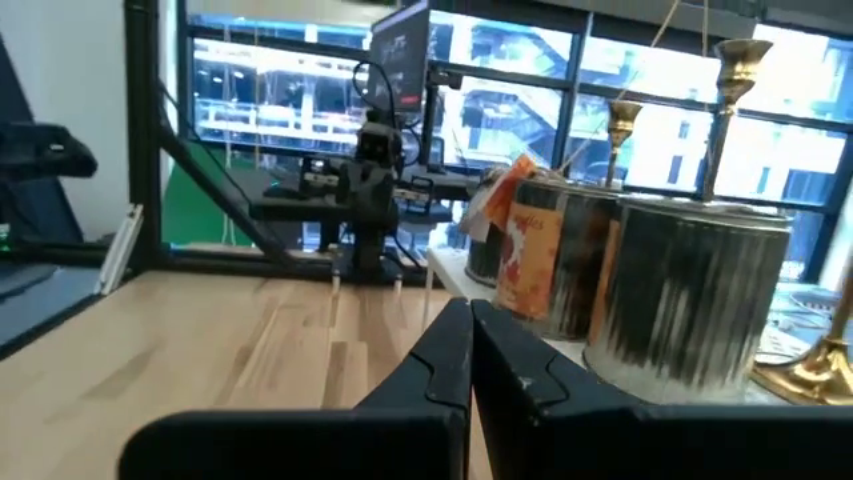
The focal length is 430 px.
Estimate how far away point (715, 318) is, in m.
0.18
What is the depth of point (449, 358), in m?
0.07
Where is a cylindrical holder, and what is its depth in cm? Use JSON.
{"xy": [673, 340], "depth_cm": 19.2}
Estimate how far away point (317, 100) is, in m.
3.42
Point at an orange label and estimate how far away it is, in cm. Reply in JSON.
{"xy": [535, 224], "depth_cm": 26.4}
